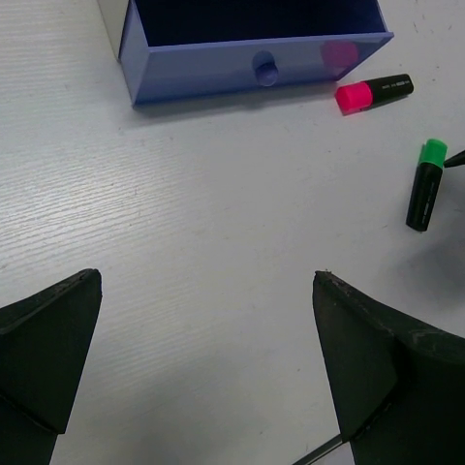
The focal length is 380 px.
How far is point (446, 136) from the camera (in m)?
0.448
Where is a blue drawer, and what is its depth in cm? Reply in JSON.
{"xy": [192, 47], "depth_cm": 25.5}
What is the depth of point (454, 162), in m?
0.360
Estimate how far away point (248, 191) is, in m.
0.340
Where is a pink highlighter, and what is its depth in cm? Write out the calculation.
Pixel: (362, 96)
Opposite edges: (371, 79), (378, 104)
Size in the image = √((378 − 371)² + (104 − 79)²) = 26 px
Actual size ≈ 2.7 cm
Depth = focal length × actual size ÷ size in the image = 380 × 2.7 ÷ 26 = 39.5 cm
